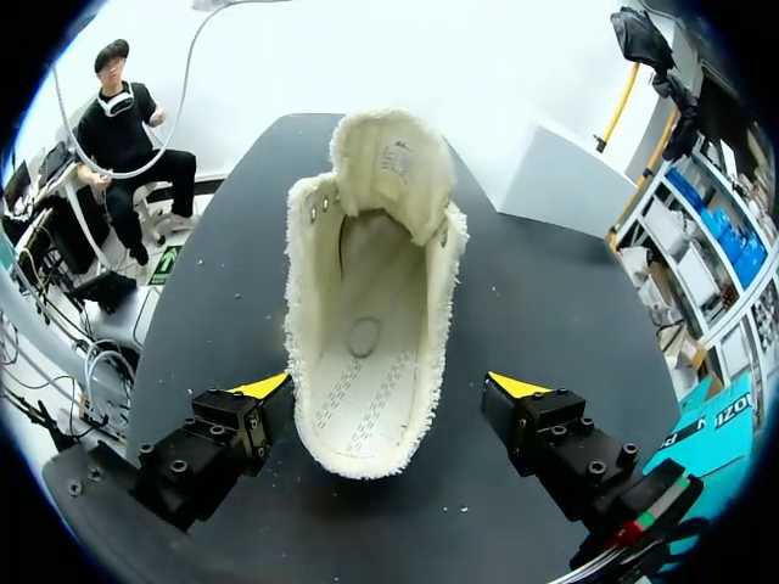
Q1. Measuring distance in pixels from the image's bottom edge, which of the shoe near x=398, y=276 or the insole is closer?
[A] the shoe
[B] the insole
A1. B

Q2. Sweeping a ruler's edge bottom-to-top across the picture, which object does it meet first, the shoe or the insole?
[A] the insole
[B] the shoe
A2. A

